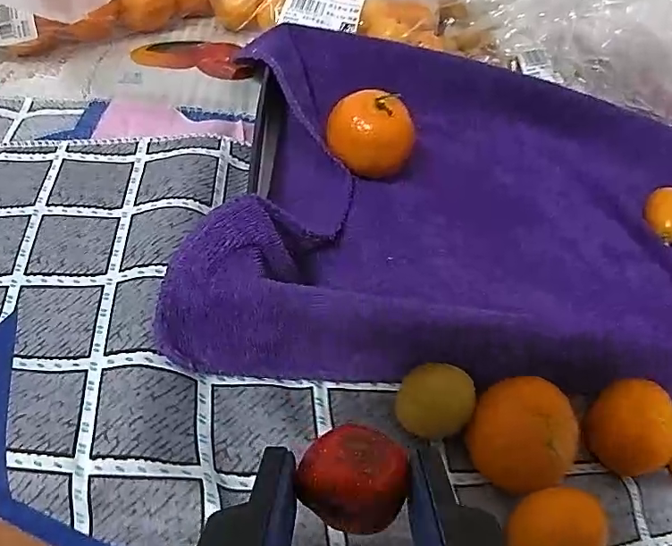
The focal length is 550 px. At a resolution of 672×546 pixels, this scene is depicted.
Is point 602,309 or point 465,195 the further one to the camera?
point 465,195

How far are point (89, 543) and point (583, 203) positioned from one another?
0.301 meters

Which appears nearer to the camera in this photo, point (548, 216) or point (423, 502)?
point (423, 502)

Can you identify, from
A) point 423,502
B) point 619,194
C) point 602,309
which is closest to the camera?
point 423,502

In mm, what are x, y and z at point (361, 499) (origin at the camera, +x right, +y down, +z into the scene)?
(5, 46, 105)

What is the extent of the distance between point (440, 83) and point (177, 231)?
19.1 centimetres

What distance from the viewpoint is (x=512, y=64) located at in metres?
0.349

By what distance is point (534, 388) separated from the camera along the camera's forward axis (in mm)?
177

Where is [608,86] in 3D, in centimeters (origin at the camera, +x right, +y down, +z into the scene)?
(20.5, -14.7, 36.7)

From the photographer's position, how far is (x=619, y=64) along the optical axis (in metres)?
0.351

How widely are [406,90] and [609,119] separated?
14.7cm

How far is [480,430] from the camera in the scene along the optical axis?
0.174 meters

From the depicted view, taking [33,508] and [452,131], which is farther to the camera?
[452,131]

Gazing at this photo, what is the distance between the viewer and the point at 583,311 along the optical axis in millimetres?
243

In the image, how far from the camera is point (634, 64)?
1.134ft

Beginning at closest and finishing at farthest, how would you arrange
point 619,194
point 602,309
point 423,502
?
point 423,502 < point 602,309 < point 619,194

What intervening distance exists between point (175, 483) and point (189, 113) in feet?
0.658

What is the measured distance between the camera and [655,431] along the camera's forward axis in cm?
17.9

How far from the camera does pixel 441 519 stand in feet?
0.276

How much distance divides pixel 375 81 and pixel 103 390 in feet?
0.759

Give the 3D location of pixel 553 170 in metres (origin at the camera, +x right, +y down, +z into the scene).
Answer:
(0.133, -0.065, 0.317)

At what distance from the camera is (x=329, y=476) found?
10.7 cm

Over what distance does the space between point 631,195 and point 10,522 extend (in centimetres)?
36.8
